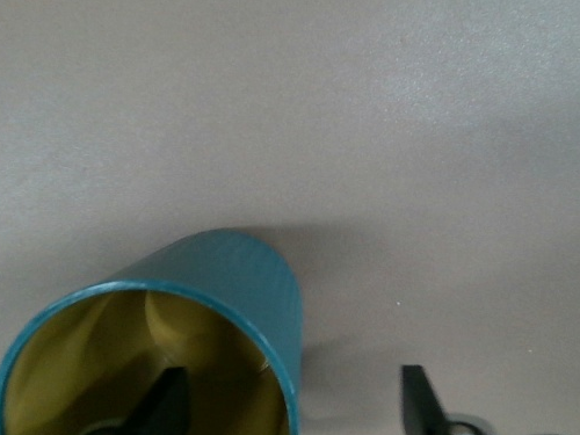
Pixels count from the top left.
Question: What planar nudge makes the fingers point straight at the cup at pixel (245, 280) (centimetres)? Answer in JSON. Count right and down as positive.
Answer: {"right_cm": -1.4, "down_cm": -4.3}

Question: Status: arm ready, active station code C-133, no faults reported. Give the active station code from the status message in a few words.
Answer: Station code C-133

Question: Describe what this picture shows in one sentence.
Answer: A blue cup with a yellow inside is at the lower left on a plain grey surface, with dark gripper fingers at the bottom edge.

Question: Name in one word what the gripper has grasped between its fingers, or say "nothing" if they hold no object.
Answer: Nothing

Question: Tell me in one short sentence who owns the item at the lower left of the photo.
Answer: I can't tell from the photo who owns it.

